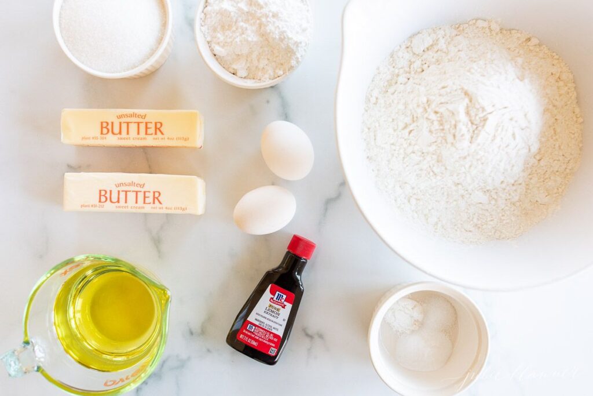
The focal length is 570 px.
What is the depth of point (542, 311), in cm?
53.1
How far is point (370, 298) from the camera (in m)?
0.525
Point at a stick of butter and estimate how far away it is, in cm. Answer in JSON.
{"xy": [132, 127], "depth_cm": 49.4}
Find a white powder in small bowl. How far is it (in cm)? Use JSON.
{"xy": [421, 330], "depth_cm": 50.6}
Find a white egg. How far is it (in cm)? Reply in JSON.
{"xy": [265, 210], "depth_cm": 47.4}
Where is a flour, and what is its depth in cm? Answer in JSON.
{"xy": [473, 130], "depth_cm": 44.6}
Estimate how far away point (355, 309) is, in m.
0.526
